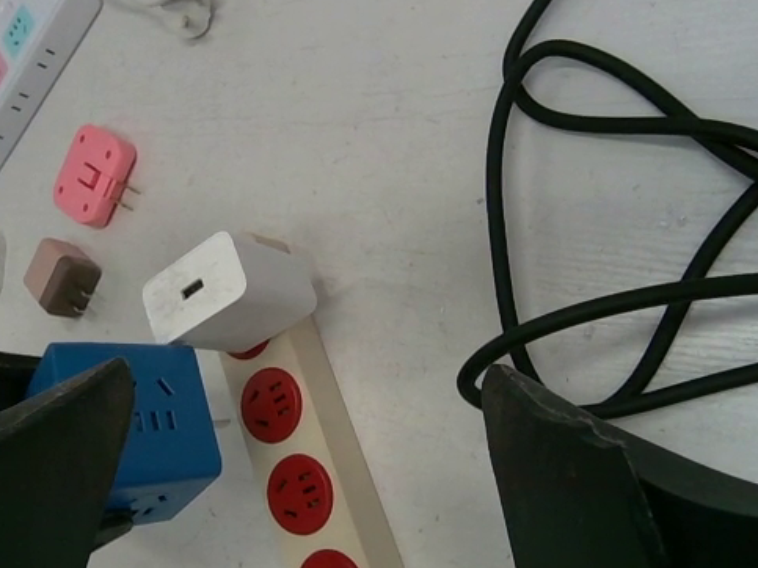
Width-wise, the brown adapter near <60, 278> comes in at 5.0 cm.
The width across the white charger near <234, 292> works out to 7.2 cm.
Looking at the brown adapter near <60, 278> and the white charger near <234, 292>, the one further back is the brown adapter.
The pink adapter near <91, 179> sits 42.4 cm from the camera.
